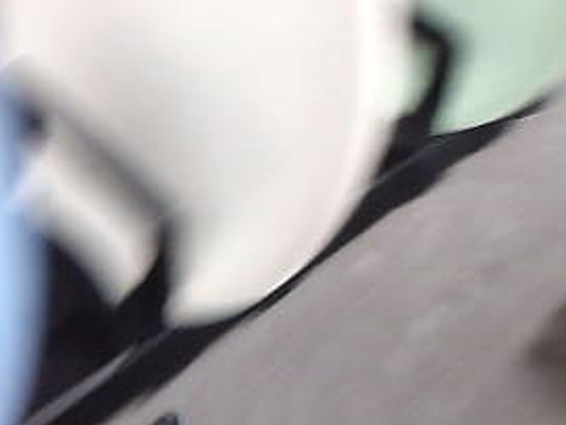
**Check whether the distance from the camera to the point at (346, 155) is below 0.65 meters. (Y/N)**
Y.

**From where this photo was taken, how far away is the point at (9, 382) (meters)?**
The depth is 0.252 meters.

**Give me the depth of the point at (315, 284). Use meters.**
I'd say 0.409 meters.

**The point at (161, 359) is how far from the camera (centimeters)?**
It's roughly 36.9 centimeters from the lens.

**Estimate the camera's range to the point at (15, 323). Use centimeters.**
Close to 24.8 centimeters.

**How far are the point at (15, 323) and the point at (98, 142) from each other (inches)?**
Somewhere around 5.6 inches.

